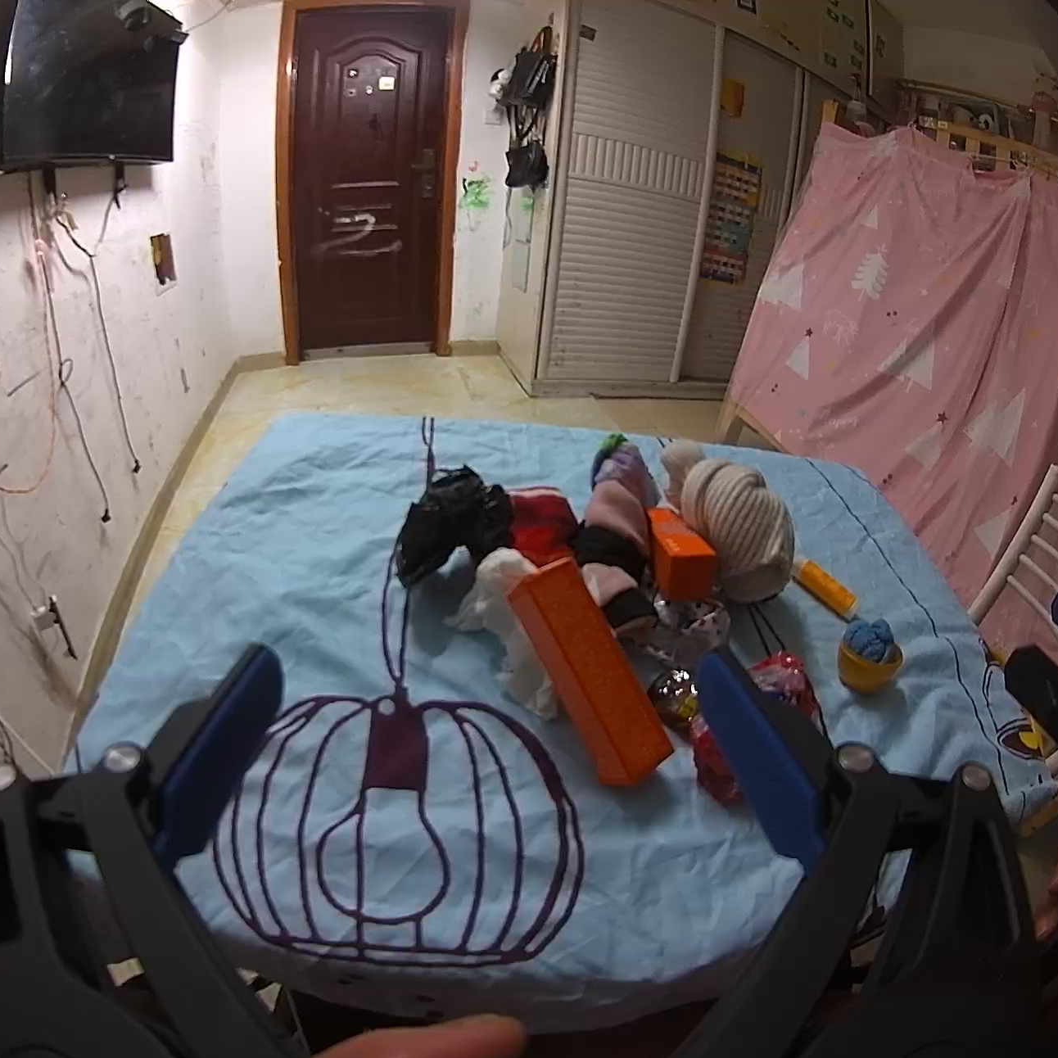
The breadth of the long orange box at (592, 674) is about 2.9 cm.
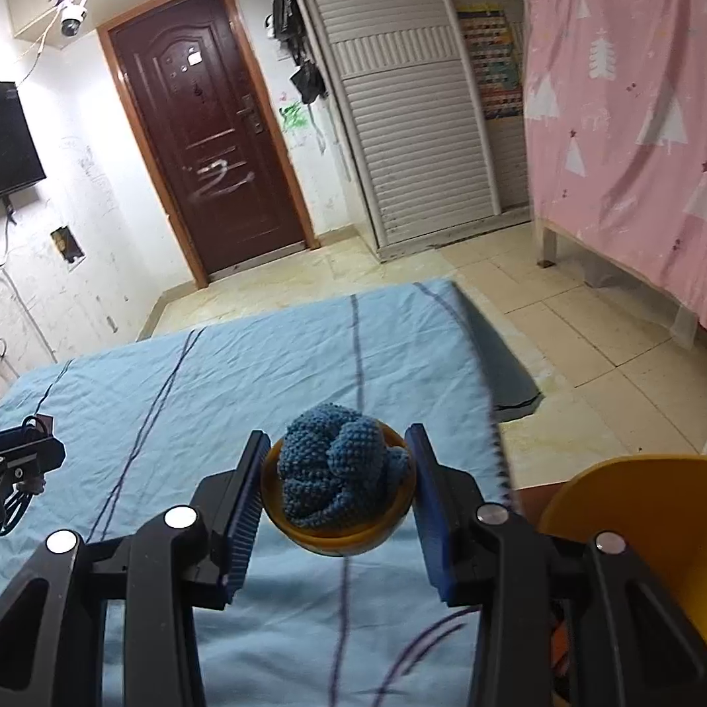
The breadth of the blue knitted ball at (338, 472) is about 3.3 cm.
